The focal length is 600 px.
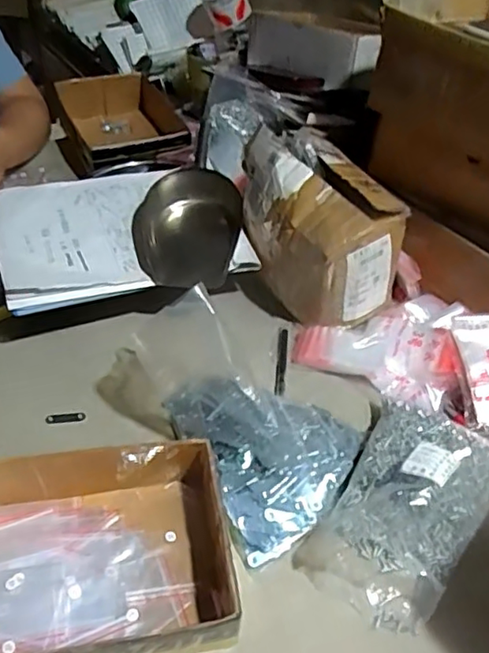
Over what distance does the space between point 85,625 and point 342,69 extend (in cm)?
83.7

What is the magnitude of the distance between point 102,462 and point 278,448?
0.584ft

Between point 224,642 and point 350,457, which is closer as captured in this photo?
point 224,642

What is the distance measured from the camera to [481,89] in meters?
0.658

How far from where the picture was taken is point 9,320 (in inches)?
29.45

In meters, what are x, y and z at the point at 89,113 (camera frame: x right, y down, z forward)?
(-0.284, -0.390, 1.114)

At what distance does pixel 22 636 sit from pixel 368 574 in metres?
0.319

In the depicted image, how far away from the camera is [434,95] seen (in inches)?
27.93

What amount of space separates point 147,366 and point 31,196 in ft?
0.936

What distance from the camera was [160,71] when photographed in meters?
1.288

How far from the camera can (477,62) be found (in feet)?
2.129

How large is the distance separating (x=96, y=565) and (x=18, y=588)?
6.9 centimetres

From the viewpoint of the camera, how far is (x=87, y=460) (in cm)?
56.9

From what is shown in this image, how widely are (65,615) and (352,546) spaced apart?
27.4 cm

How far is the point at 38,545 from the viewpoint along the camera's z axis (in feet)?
1.834

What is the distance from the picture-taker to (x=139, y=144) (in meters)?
0.960

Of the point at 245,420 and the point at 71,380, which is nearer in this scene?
the point at 245,420

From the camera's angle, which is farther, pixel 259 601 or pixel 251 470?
pixel 251 470

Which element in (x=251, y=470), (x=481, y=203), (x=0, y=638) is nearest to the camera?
(x=0, y=638)

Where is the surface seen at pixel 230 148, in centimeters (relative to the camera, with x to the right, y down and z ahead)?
(-2.1, -27.0, 92.5)

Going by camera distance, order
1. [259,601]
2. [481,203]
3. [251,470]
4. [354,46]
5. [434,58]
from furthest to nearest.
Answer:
[354,46] > [481,203] > [434,58] > [251,470] > [259,601]

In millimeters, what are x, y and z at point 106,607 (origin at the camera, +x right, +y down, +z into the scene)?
(-123, 249, 528)

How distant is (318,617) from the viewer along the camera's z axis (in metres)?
0.555
